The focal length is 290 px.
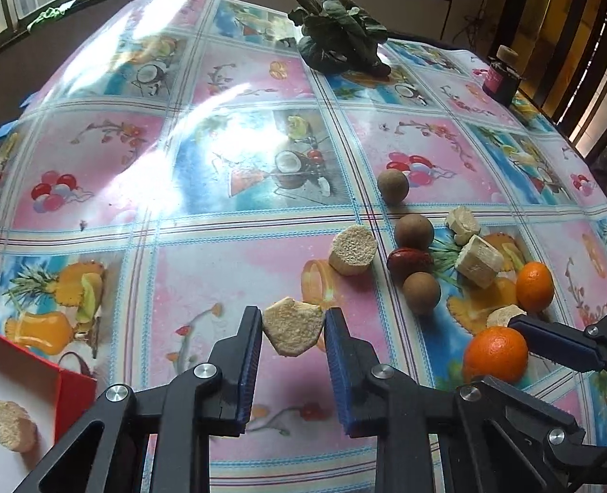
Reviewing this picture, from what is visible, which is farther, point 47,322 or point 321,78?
point 321,78

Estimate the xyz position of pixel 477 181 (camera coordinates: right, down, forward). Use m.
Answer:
(0.156, -0.058, 0.226)

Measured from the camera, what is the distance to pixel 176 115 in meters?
0.242

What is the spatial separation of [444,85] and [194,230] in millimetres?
391

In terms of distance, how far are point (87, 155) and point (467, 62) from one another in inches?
25.21

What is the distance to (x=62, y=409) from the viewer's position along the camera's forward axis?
0.255 feet

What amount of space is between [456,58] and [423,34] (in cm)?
89.5

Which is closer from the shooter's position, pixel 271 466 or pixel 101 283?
pixel 271 466

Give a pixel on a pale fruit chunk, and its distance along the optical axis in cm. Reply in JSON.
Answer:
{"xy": [293, 332], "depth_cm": 11.1}

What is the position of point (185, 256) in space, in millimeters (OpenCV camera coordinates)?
(-70, 6, 165)

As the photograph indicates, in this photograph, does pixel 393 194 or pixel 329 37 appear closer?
pixel 393 194

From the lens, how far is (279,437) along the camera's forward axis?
0.117 m

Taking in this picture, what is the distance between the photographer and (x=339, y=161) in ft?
0.718

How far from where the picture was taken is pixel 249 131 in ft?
0.766

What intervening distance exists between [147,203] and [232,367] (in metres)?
0.154

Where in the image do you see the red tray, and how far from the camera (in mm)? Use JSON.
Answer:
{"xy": [76, 377], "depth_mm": 92}

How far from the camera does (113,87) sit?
0.219 m

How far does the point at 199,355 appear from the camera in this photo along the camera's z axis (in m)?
0.136

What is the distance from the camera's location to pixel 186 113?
24.5 cm
